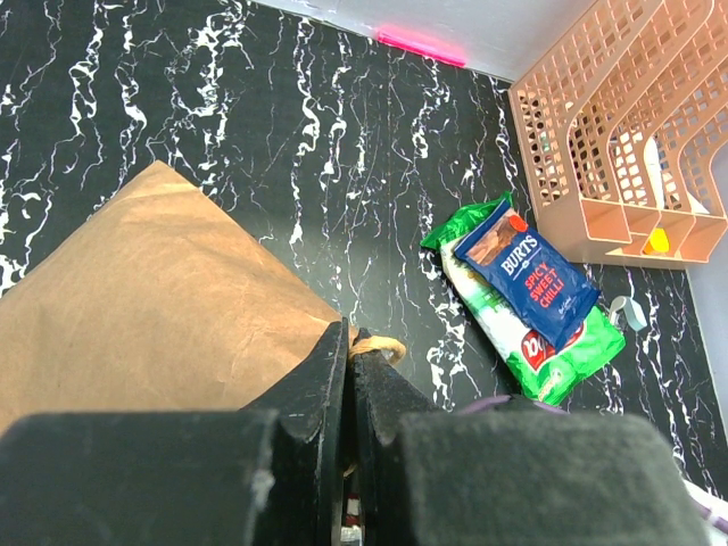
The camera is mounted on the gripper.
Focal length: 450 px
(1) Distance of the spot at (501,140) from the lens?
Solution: 73.3 centimeters
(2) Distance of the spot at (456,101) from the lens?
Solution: 72.5 centimeters
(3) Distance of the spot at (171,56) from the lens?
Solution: 57.0 centimeters
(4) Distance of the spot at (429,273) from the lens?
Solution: 60.6 centimeters
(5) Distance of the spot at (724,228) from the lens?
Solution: 73.4 centimeters
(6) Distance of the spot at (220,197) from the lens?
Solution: 53.5 centimeters
